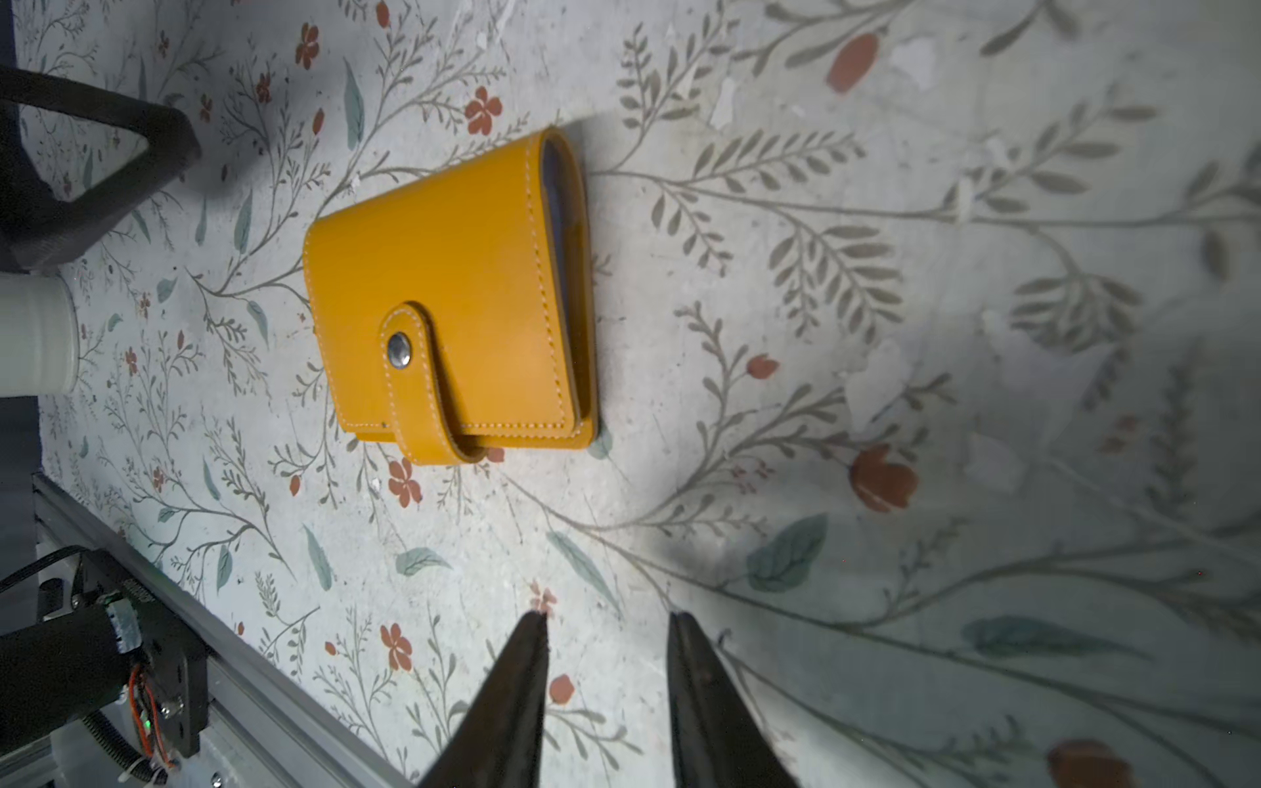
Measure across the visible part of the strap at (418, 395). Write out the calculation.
True size ≈ 4.5 cm
Edges: (385, 318), (448, 464)
Size in the image = sqrt((448 - 385)^2 + (464 - 318)^2) = 159 px
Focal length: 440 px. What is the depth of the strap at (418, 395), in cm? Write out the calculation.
Distance = focal length * true size / size in the image = 440 * 4.5 / 159 = 12.5 cm
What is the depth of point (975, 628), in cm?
8.5
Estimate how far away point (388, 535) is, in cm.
17.3
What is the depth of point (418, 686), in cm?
16.9
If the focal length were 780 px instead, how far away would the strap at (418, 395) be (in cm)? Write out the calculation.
Distance = focal length * true size / size in the image = 780 * 4.5 / 159 = 22.1 cm
